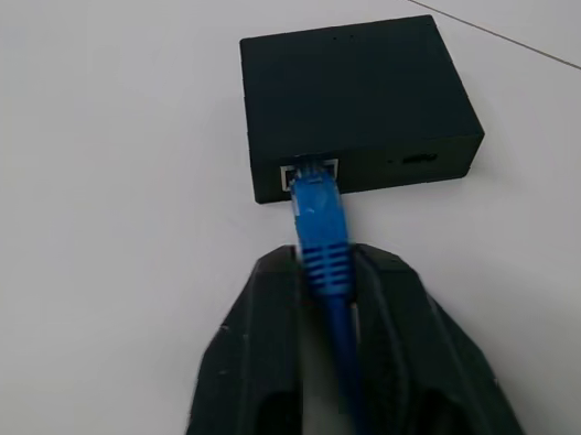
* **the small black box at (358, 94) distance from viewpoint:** 10.9 centimetres
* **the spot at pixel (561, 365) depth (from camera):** 9.2 centimetres
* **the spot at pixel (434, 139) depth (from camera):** 10.1 centimetres
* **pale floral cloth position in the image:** no pale floral cloth in this image
